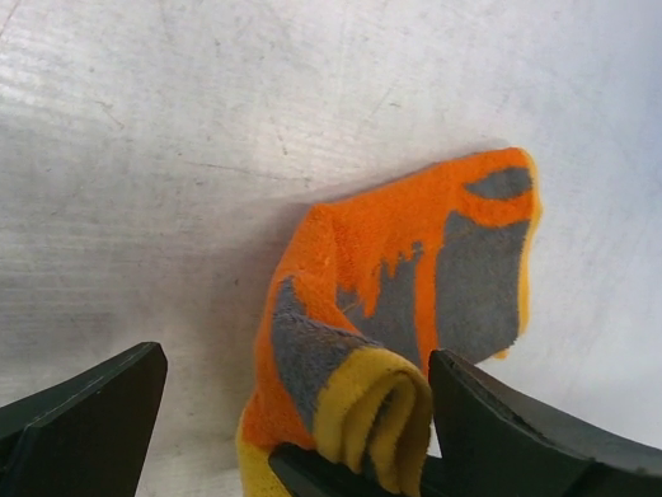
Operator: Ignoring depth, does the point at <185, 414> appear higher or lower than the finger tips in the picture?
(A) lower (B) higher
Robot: (A)
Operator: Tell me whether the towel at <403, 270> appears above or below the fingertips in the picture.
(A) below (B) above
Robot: (B)
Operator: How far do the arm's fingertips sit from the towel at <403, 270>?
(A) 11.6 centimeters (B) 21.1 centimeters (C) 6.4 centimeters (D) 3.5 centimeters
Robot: (A)
